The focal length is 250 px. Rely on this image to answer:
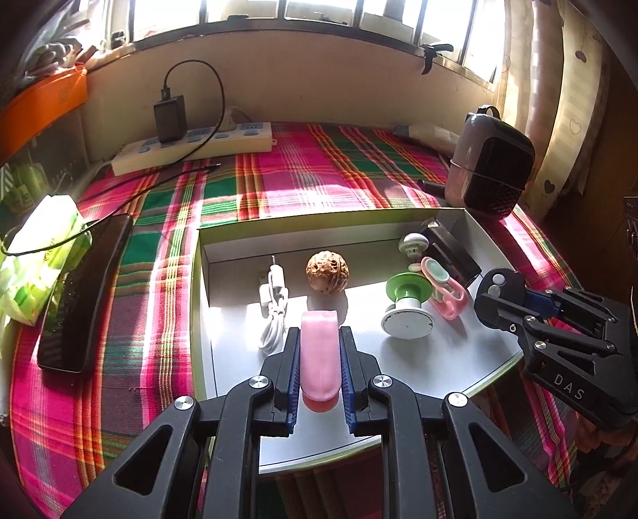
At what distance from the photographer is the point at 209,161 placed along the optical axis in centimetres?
28.6

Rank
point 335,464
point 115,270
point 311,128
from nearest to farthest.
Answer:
1. point 335,464
2. point 115,270
3. point 311,128

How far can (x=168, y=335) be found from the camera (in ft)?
0.450

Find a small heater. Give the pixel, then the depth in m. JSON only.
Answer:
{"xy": [493, 168], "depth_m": 0.213}

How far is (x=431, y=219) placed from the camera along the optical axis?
19.9 centimetres

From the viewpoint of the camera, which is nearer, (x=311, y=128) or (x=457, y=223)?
(x=457, y=223)

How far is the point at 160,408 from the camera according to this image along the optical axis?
0.106m

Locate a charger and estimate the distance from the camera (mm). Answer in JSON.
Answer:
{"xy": [171, 119], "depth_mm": 251}

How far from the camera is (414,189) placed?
0.286 metres

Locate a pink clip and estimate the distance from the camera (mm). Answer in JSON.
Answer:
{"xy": [443, 290], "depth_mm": 161}

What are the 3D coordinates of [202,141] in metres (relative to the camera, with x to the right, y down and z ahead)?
(-0.160, -0.180, 0.278)

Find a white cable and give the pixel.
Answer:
(273,304)

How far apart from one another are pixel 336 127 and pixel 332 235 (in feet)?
1.135

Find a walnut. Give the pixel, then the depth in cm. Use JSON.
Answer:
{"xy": [327, 272], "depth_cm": 15.4}

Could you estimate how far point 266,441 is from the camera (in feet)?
0.345

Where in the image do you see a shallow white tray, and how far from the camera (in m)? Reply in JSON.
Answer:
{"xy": [447, 379], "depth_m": 0.137}

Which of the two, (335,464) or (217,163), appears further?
(217,163)

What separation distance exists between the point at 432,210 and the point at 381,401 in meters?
0.184

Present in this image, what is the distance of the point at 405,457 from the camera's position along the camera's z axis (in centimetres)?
4.6

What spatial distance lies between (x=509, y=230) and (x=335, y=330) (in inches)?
12.93

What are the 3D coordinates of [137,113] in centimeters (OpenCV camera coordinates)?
(-33.4, -29.1, 28.9)

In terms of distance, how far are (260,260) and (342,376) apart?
116 mm

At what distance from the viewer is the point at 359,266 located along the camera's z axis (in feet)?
0.626
